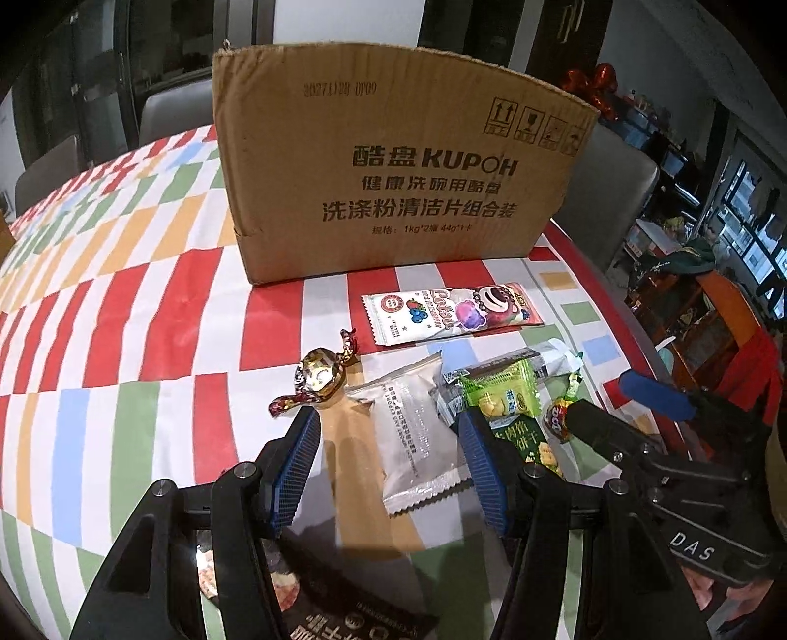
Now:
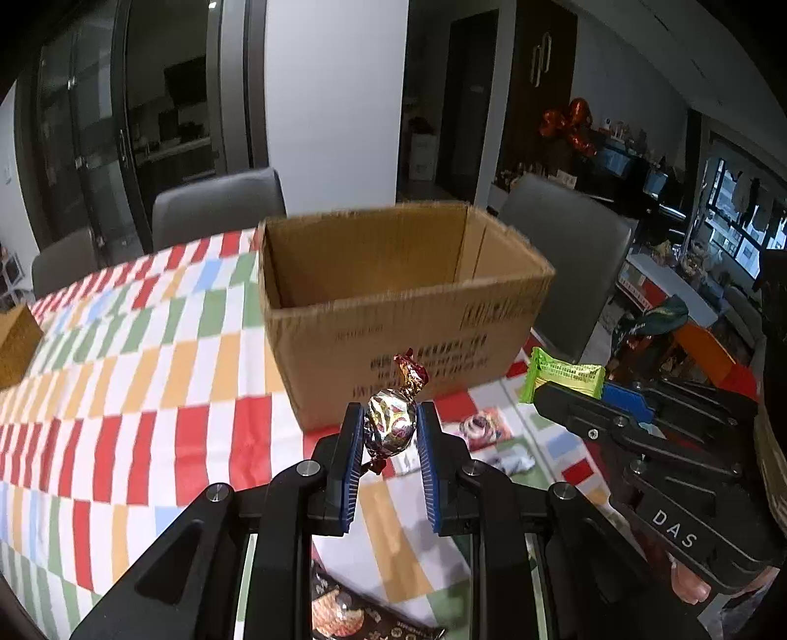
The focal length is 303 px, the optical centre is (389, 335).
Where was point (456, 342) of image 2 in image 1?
[477, 156]
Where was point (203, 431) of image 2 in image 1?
[133, 292]
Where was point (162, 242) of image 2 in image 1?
[147, 140]
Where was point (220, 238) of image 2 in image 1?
[208, 127]
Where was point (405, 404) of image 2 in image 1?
moved
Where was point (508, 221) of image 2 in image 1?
hidden
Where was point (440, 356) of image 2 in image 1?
[454, 175]
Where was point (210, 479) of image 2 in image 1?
[124, 348]
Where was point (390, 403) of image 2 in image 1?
moved
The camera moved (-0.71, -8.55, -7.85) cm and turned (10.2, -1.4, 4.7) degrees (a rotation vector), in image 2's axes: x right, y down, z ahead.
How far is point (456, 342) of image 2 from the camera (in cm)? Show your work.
Match in image 1: (477, 156)
Lens distortion: too large to triangulate
Estimated depth ≈ 24.2 cm
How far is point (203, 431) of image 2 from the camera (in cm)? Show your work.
Match in image 1: (133, 292)
Lens distortion: too large to triangulate
Estimated depth ≈ 26.0 cm
